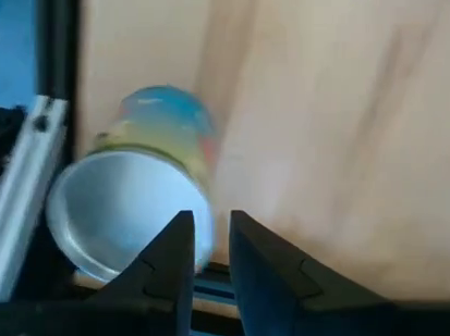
(1) How far past the fingertips, in the pointing direction, is the can @ [138, 179]? (Unit: cm)
Solution: 2.7cm
(2) In the left-right direction, how far is the can @ [138, 179] from the fingers? (Unit: cm)
Solution: left 2.8cm
(3) wrist view, how much up or down to line the jaws with the can @ [138, 179]? (Unit: cm)
Solution: up 0.4cm
